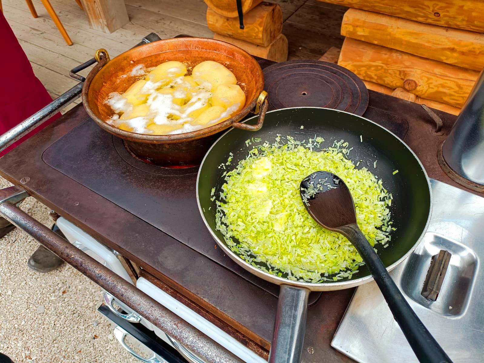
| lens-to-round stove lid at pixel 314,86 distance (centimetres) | 79.7 |
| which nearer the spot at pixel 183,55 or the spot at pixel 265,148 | spot at pixel 265,148 |
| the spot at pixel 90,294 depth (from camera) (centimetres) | 102.9 |
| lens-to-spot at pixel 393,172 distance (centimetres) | 62.7 |
